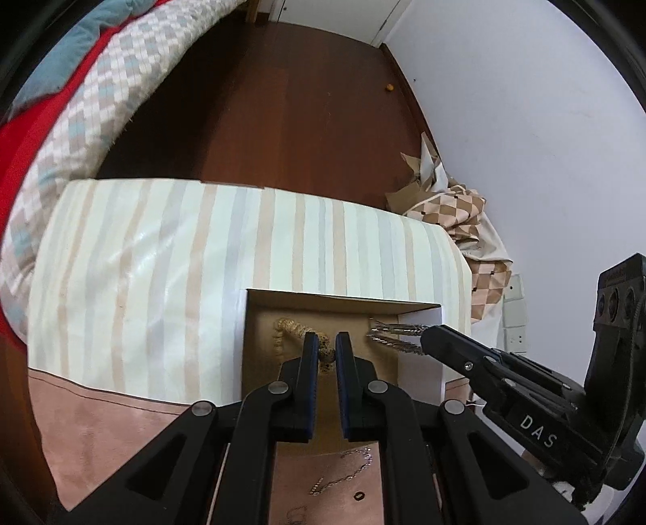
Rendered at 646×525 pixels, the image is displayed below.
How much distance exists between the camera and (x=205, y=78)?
2.488ft

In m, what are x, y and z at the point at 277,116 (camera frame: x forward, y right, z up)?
(0.833, -0.187, 0.632)

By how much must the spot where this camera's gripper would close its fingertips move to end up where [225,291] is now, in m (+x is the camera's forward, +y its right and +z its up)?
(0.085, -0.092, 0.019)

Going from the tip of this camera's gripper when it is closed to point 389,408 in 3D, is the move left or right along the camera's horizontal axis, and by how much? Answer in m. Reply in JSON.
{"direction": "right", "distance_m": 0.020}

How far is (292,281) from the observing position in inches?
9.52

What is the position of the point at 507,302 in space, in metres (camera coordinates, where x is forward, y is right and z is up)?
(0.672, 0.620, -0.095)

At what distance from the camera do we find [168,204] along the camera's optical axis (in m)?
0.212

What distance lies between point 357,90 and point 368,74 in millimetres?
298

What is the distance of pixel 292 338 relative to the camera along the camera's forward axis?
224mm

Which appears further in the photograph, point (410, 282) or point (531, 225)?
point (531, 225)

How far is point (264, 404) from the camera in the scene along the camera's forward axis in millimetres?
69

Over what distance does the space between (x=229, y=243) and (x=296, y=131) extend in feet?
2.663

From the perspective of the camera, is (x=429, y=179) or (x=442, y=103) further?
(x=442, y=103)

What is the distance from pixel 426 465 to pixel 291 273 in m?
0.213

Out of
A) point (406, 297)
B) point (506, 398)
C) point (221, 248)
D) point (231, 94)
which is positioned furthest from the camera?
point (231, 94)

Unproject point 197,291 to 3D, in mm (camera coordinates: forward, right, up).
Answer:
(206, -117, -16)

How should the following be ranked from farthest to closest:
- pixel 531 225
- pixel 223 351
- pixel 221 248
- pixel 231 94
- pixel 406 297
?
pixel 231 94 > pixel 531 225 > pixel 406 297 > pixel 221 248 > pixel 223 351

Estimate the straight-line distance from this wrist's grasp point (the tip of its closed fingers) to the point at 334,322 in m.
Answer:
0.114

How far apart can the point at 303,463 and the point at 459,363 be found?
0.614 ft

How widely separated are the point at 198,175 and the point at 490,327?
3.519 ft

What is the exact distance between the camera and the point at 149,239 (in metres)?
0.198

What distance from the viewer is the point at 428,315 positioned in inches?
8.86

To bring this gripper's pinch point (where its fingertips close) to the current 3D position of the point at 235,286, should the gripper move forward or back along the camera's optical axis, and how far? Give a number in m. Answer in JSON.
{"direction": "forward", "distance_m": 0.090}

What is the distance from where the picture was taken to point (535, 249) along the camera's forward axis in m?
0.568

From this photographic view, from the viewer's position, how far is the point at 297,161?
810mm

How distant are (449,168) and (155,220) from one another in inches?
44.43

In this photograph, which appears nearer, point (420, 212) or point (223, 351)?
point (223, 351)
